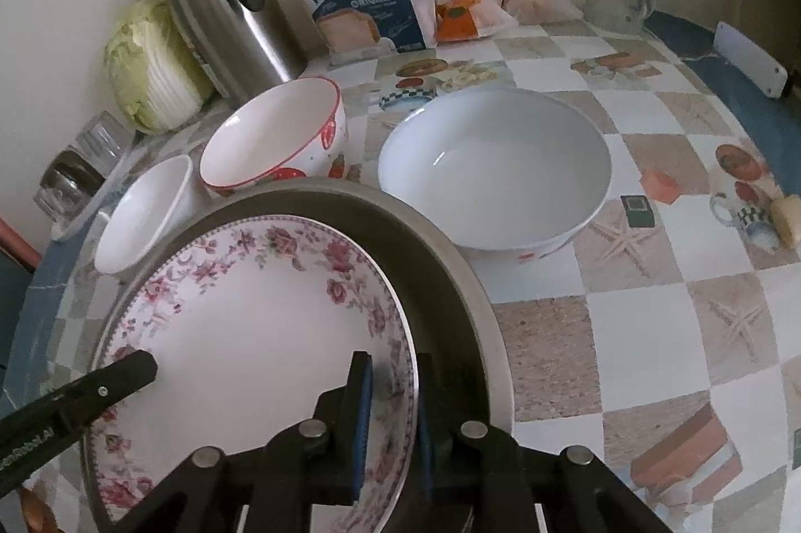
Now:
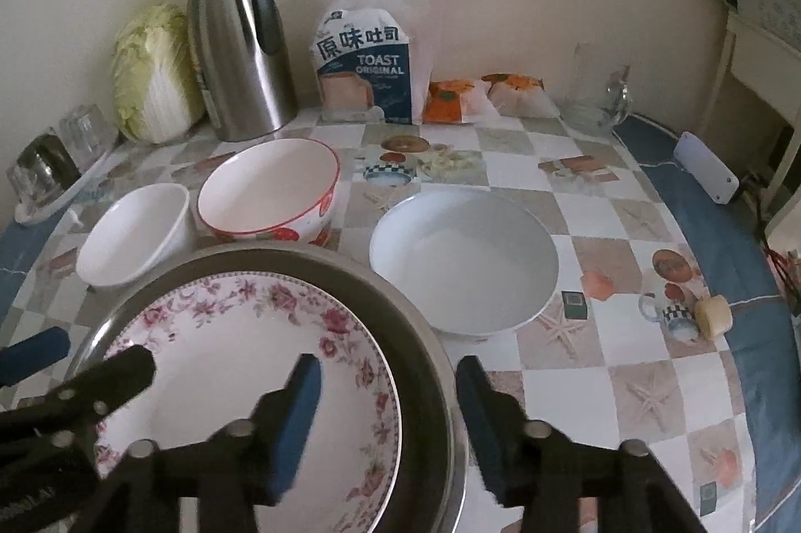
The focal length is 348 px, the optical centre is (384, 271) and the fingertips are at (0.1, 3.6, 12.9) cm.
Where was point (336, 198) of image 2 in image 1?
[342, 128]
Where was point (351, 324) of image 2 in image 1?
[354, 257]
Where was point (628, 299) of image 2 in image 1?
[698, 201]
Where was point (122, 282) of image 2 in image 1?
[133, 263]
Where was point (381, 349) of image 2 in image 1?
[390, 282]
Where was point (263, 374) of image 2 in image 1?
[274, 331]
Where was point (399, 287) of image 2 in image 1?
[413, 204]
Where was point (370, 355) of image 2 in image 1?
[378, 293]
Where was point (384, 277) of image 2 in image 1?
[395, 196]
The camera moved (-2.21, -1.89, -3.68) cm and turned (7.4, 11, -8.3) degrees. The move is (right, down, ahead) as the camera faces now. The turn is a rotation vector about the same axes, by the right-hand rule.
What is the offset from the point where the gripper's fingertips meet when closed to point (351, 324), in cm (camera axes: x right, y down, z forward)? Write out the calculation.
In image 1: (354, 257)
Lens distortion: small
With the camera's turn undone = (354, 257) rotated by (-7.4, -11, 8.3) degrees = (284, 293)
Shift in x = 284 - 351 = -67 px
Pixels from centre = 284 - 384 = -100 px
Depth = (focal length * move right - pixels from centre * move ahead) / shift = (348 * (-2.21) - (-100) * (-3.68)) / (-67) = (-769.08 - 368) / (-67) = -1137.08 / (-67) = 17.0 cm
Right of the camera = (x - centre x) * depth / focal length = (351 - 384) * 17.0 / 348 = -1.6 cm
Down from the camera = (y - centre y) * depth / focal length = (324 - 271) * 17.0 / 348 = 2.6 cm
From the fingertips = (right, down, depth) - fingertips = (-1.6, 2.6, 17.0) - (0.1, 3.6, 12.9) = (-1.7, -1.0, 4.1) cm
If I closed now, would that point be between the fingertips? no
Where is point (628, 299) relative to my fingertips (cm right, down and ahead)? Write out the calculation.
In image 1: (698, 201)
Lens distortion: too large to triangulate
Depth: about 23.4 cm
Right of the camera: about 20.0 cm
Down from the camera: about 2.3 cm
From the fingertips = (right, down, depth) - fingertips = (20.0, 2.3, 23.4) - (0.1, 3.6, 12.9) = (19.9, -1.3, 10.5) cm
If I closed now, would that point be between the fingertips? no
